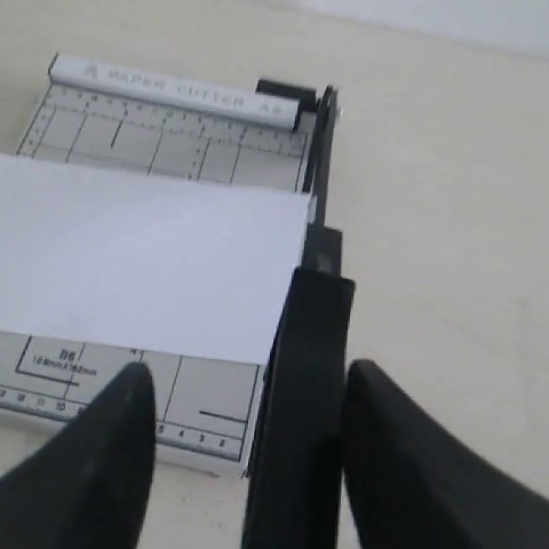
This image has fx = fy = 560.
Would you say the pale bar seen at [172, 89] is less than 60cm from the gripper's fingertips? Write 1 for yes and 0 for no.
1
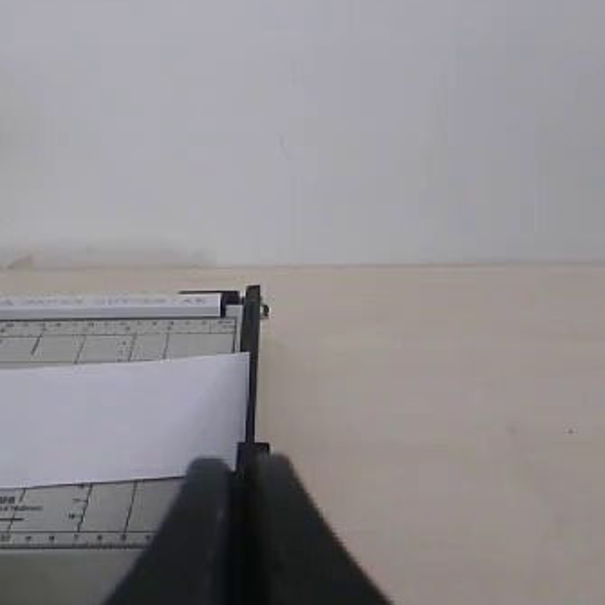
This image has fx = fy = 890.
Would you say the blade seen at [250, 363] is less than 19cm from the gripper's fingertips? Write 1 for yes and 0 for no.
0
